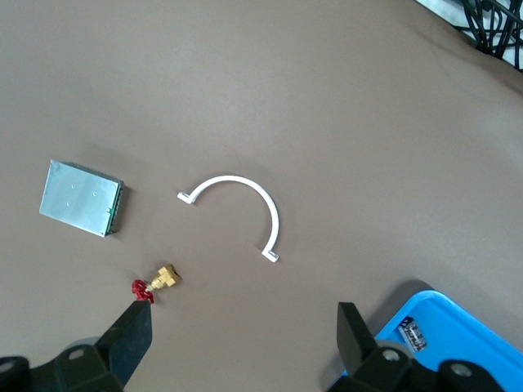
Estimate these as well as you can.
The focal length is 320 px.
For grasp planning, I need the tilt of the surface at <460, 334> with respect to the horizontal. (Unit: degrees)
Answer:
2
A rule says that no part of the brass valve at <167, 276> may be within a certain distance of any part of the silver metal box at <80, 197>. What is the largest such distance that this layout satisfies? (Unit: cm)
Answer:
10.5
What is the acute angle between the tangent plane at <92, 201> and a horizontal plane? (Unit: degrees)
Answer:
1
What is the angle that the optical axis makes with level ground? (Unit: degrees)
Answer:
82
